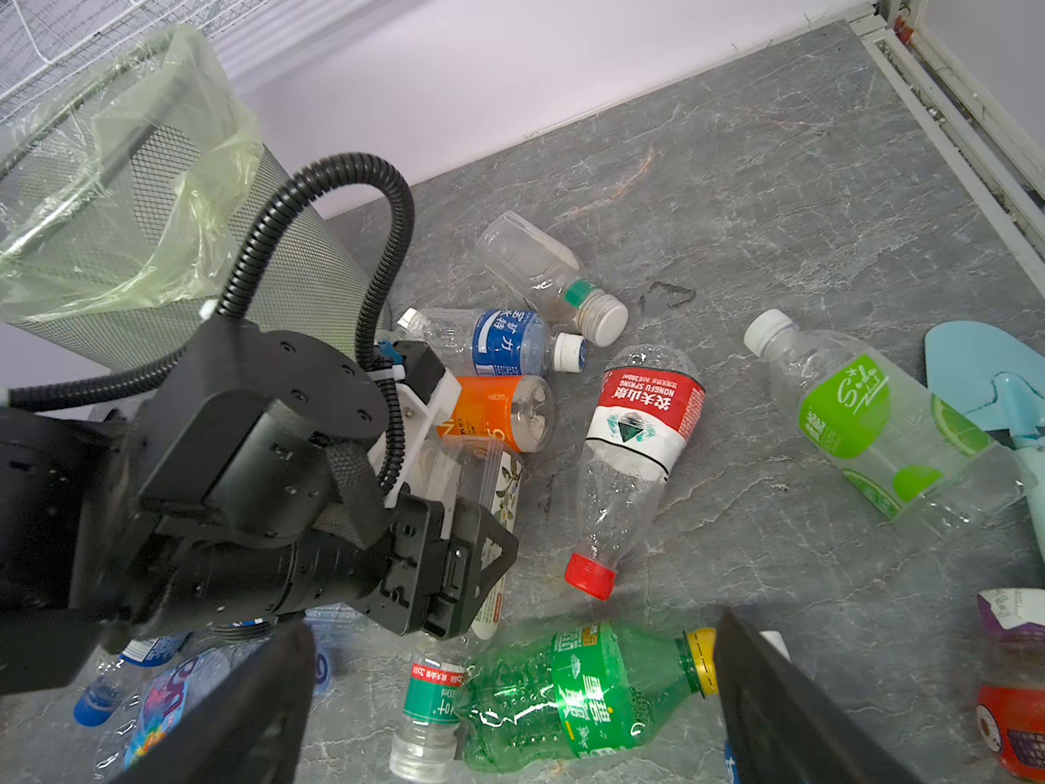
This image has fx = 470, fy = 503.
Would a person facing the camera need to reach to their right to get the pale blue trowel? No.
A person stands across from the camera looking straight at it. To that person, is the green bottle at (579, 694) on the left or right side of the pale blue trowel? Right.
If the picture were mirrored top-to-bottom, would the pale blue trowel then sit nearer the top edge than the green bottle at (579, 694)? No.
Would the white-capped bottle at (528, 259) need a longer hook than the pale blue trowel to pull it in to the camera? Yes.
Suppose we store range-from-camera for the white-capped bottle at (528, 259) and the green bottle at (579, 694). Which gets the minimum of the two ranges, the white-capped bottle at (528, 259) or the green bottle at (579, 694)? The green bottle.
